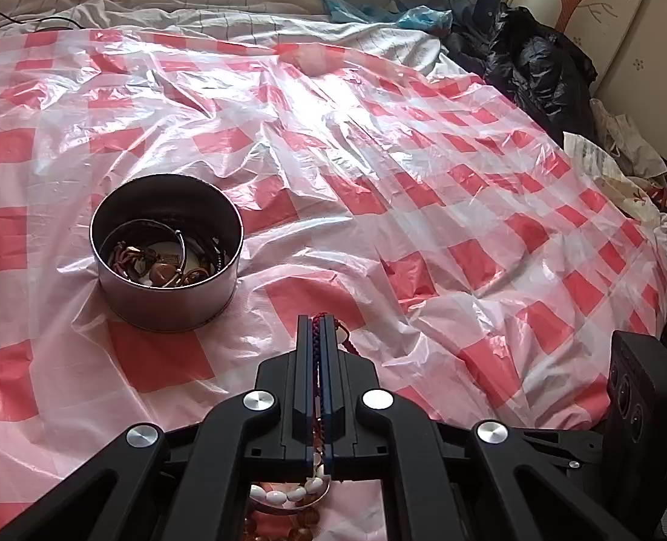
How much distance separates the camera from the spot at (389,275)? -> Approximately 12.5 inches
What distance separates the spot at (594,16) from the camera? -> Approximately 40.7 inches
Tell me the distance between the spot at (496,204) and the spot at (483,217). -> Approximately 1.5 inches
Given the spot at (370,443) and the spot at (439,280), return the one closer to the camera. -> The spot at (370,443)
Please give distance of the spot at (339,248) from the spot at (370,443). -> Approximately 9.1 inches
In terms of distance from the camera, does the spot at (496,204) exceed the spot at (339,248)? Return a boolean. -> True
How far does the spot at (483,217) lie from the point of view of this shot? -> Approximately 16.9 inches
